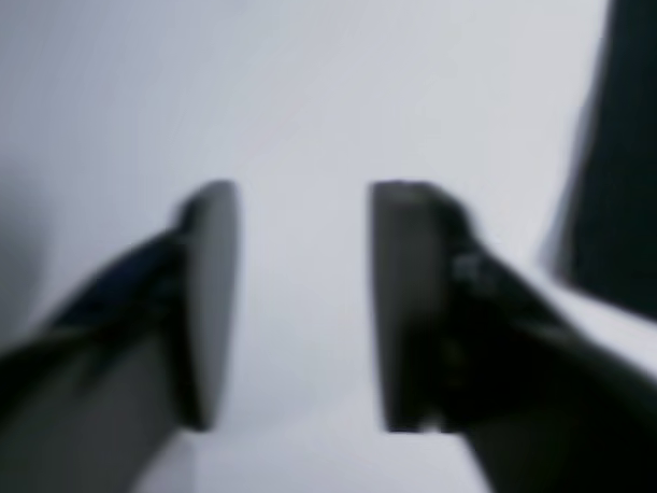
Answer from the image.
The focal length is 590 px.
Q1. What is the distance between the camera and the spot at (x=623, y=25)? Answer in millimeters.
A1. 323 millimeters

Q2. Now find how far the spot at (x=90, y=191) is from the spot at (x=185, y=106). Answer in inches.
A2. 2.5 inches

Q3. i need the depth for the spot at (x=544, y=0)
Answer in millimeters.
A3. 331 millimeters

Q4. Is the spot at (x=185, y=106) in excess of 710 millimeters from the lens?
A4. No

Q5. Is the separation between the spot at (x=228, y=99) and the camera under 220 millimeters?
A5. No

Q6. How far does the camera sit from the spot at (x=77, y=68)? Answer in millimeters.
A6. 300 millimeters

